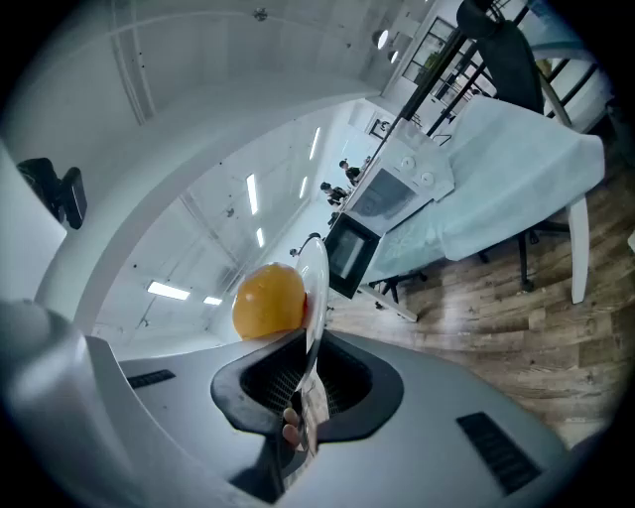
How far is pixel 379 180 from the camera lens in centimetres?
48.5

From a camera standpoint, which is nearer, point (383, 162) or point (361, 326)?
point (383, 162)

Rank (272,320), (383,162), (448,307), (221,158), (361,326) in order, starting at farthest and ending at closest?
(361,326) > (221,158) > (448,307) > (383,162) > (272,320)

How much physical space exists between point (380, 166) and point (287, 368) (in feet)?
1.856

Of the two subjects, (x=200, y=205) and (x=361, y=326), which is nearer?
(x=361, y=326)

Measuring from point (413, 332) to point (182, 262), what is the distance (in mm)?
4222

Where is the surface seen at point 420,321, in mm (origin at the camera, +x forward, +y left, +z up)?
(980, -831, -528)

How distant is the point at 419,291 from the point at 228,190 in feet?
13.265

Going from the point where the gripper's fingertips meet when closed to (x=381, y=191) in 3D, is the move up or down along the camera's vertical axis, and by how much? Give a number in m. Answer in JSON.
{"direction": "up", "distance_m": 0.296}

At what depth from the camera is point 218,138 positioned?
918mm

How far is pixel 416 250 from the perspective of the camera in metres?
0.431

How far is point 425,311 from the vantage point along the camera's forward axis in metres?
0.995

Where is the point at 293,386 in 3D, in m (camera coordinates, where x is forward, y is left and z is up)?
(0.086, 0.016, -0.094)

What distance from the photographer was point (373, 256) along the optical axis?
0.692 metres

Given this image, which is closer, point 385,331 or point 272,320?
point 272,320

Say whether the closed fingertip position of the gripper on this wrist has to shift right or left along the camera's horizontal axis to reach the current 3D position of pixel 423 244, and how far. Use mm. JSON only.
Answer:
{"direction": "right", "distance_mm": 339}

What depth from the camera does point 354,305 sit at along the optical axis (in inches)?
86.79

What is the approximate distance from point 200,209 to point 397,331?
3.876 m

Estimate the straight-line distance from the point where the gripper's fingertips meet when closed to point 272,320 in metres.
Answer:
0.026

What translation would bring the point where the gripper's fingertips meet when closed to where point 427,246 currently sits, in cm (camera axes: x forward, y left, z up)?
(28.9, -35.1, 8.0)

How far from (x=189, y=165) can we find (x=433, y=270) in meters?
2.186

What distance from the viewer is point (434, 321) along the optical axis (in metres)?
0.860

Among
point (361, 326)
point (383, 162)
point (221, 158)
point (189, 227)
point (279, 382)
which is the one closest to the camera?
point (279, 382)

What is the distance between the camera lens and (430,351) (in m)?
0.747

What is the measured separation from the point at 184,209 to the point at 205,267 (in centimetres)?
189.7

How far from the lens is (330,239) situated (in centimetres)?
67.4

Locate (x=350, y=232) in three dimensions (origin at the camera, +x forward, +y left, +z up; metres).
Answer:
(0.702, -0.172, 0.109)
